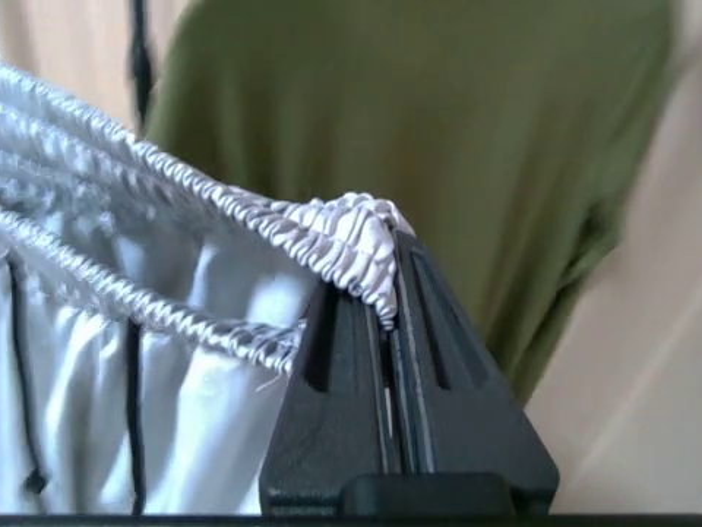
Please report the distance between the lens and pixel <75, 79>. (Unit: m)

0.841

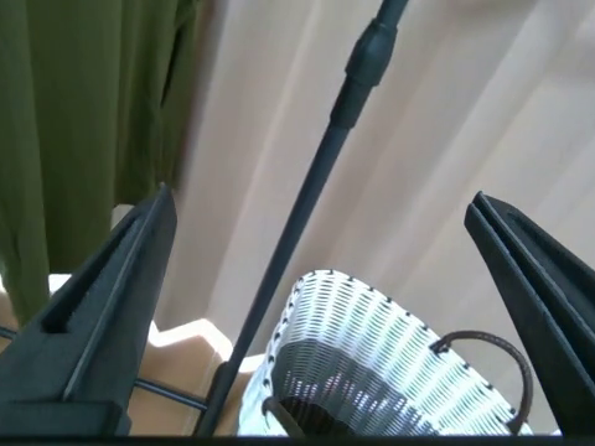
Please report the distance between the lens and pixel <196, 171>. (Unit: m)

0.745

